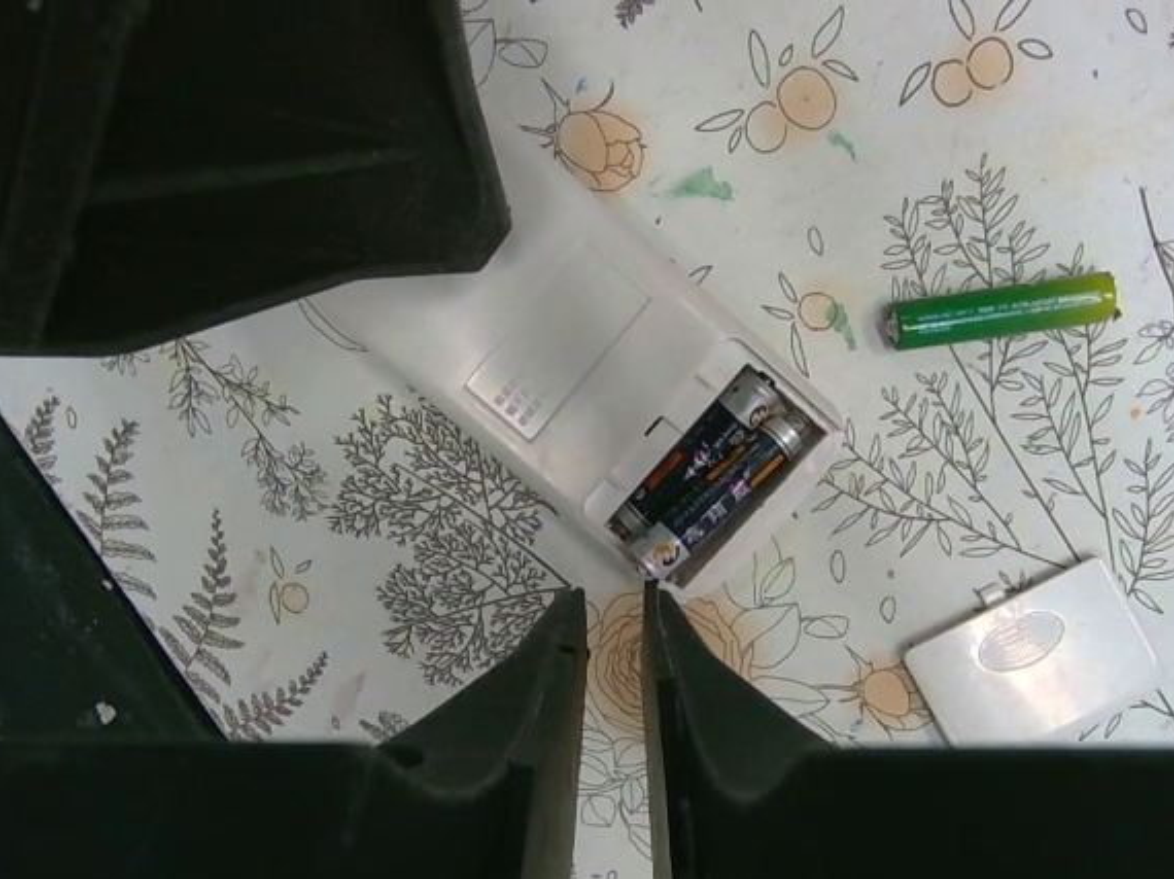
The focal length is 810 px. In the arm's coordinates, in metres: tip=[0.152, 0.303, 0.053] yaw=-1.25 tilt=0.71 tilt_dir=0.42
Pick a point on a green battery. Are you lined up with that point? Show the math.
Green battery: pixel (1065, 303)
Going straight down, the gripper lands at: (624, 571)
Offset right in the picture: about 0.088 m
Offset up in the picture: about 0.056 m
Picture right, in the arm's axes = (cos(yaw), sin(yaw)) = (cos(-1.25), sin(-1.25)) = (0.315, -0.949)
Picture up, in the arm's axes = (-sin(yaw), cos(yaw)) = (0.949, 0.315)
Move = offset right * picture right + offset up * picture up = 0.088 * (0.315, -0.949) + 0.056 * (0.949, 0.315) = (0.081, -0.066) m
New position = tip + move = (0.152, 0.303) + (0.081, -0.066) = (0.233, 0.237) m
Distance to move = sqrt(0.081^2 + (-0.066)^2) = 0.104 m
Lined up (within 0.02 m)? 0.104 >= 0.02, so no
